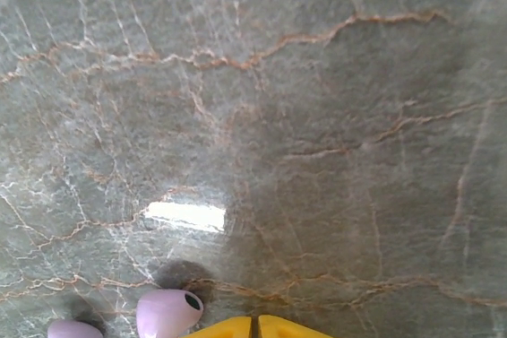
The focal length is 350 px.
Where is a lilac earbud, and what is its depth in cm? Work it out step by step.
Position in the image: (167, 312)
Opposite edges: (137, 325), (200, 300)
Apparent size = sqrt((200 - 137)^2 + (325 - 300)^2) = 68 px
True size ≈ 1.7 cm
Depth = focal length * true size / apparent size = 350 * 1.7 / 68 = 8.8 cm
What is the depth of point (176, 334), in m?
0.088
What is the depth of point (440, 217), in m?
0.066
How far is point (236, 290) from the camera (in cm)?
8.8
